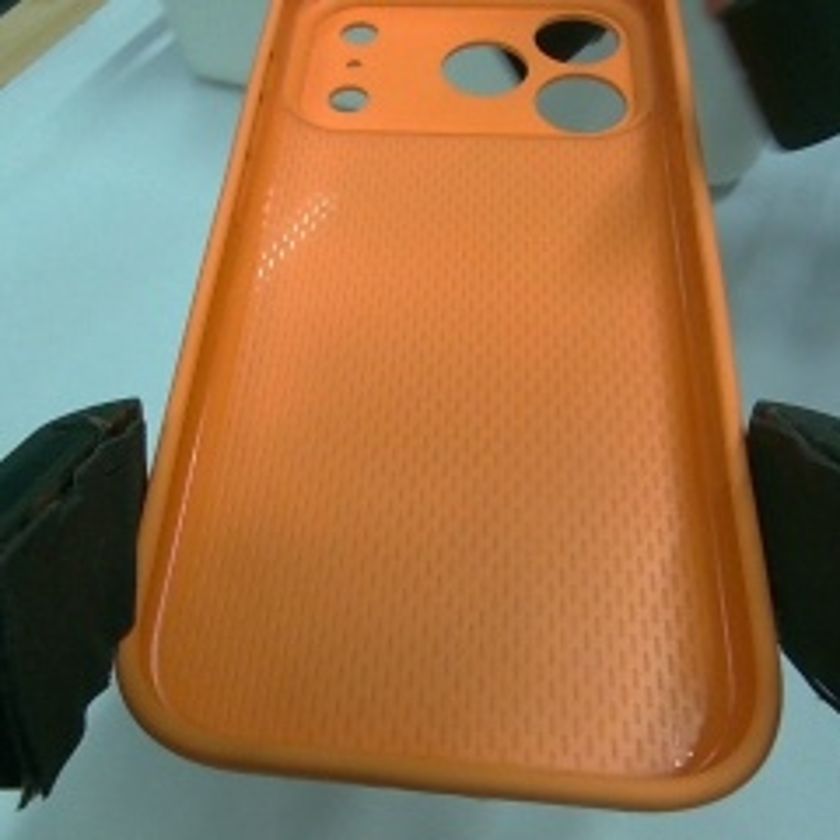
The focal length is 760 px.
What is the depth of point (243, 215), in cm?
11.9
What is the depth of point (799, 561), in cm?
8.0
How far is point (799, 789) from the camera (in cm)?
17.8
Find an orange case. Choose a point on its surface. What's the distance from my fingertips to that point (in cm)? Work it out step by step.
Where the fingertips would meet: at (436, 471), depth ≈ 11.4 cm
Orange case: at (456, 614), depth ≈ 8.8 cm
Forward = object depth - fingertip depth = 8.8 - 11.4 = -2.6 cm
Right of the fingertips ≈ 0.0 cm
Down from the fingertips ≈ 1.5 cm
Total distance = √(forward² + right² + down²) = √((-2.6)² + 0.0² + 1.5²) = 3.0 cm
